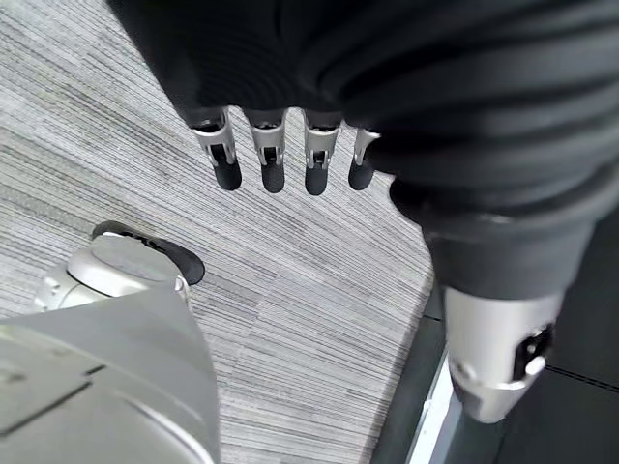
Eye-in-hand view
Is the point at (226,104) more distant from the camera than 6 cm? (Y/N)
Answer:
Y
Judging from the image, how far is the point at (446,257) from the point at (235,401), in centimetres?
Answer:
69.3 cm
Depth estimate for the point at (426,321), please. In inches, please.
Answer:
32.1 in
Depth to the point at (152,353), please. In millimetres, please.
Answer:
155 mm
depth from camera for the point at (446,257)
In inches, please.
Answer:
2.6 in
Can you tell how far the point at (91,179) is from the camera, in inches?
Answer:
20.4 in
